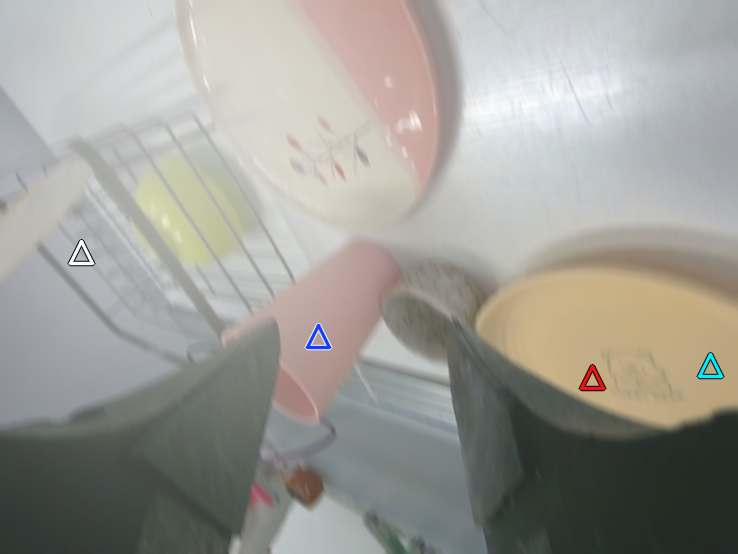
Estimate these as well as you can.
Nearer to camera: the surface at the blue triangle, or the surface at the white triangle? surface at the blue triangle
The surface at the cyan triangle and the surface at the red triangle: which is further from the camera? surface at the red triangle
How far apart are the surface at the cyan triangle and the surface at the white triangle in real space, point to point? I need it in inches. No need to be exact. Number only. 31
